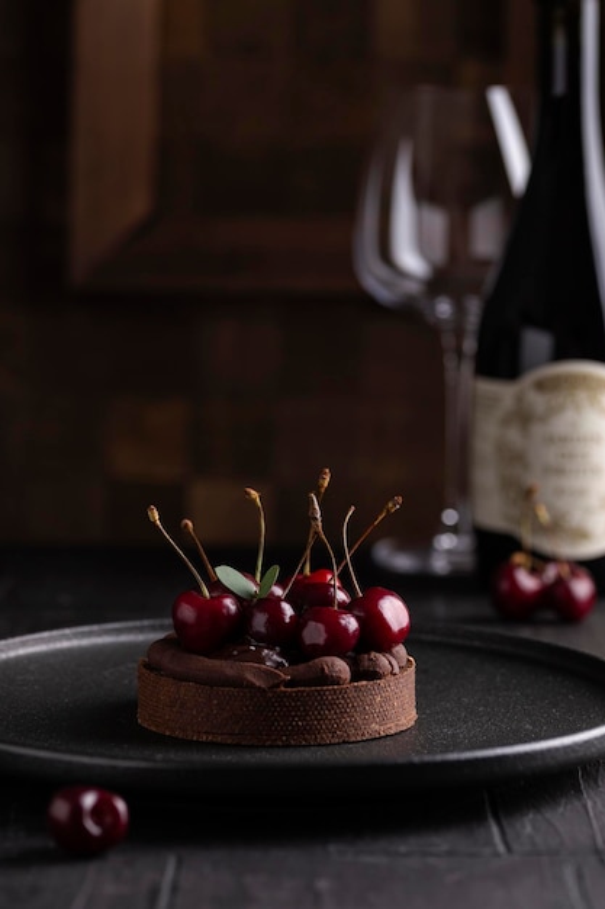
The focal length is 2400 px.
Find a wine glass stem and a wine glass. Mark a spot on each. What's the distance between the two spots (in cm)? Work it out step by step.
Wine glass stem: at (457, 410), depth ~ 115.8 cm
Wine glass: at (440, 259), depth ~ 109.9 cm
Gap across the image ~ 6.9 cm
Depth gap = 115.8 - 109.9 = 5.9 cm
Straight-line distance = sqrt(gap across the image**2 + depth gap**2) = sqrt(6.9**2 + 5.9**2) = 9.1 cm
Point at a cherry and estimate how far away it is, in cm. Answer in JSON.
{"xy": [87, 819], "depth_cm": 62.9}
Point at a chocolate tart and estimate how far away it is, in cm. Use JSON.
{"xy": [274, 699], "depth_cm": 70.0}
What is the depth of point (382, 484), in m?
1.320
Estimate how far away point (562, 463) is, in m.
1.011
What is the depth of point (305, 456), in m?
1.326
